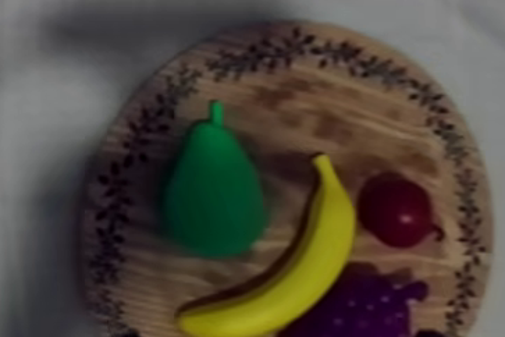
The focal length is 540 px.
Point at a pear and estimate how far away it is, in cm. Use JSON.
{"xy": [213, 198], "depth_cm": 30.7}
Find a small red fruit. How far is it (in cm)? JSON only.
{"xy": [395, 209], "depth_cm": 35.2}
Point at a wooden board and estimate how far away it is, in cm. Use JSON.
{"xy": [117, 226], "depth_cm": 32.6}
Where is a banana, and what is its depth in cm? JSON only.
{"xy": [284, 275], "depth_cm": 34.3}
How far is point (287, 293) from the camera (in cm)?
33.6
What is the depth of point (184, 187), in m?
0.309
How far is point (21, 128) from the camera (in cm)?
30.5
